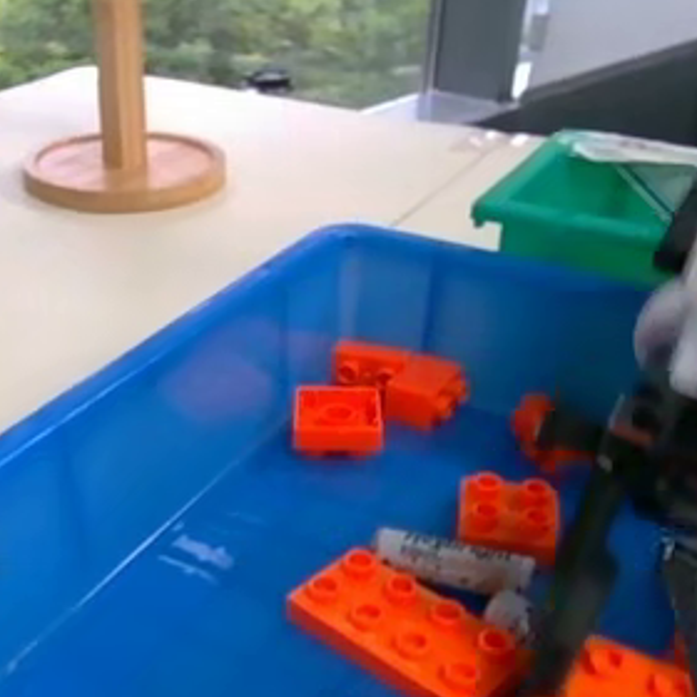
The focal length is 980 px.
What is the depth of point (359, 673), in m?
0.26
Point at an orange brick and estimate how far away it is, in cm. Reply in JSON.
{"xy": [362, 608], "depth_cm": 26.6}
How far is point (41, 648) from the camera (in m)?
0.27
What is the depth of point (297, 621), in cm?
27.3
